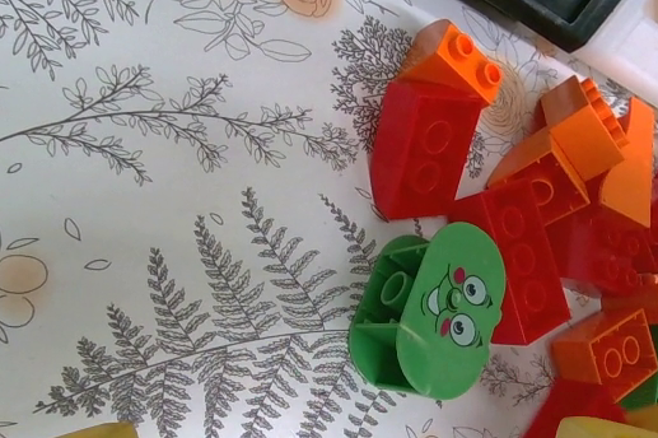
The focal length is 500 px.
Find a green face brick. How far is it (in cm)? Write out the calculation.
Pixel: (428, 316)
Opposite edges: (366, 287), (494, 327)
Size in pixels = √((494 − 366)² + (327 − 287)²) = 134 px
Actual size ≈ 4.8 cm
Depth = focal length × actual size / size in pixels = 500 × 4.8 / 134 = 17.9 cm
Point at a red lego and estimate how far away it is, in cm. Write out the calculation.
Pixel: (428, 122)
Opposite edges: (397, 218), (439, 86)
Size in pixels = √((439 − 397)² + (218 − 86)²) = 139 px
Actual size ≈ 5.1 cm
Depth = focal length × actual size / size in pixels = 500 × 5.1 / 139 = 18.3 cm
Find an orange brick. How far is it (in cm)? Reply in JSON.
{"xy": [444, 56], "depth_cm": 18.4}
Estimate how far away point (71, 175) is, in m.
0.14
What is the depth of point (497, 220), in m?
0.20
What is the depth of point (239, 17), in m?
0.18
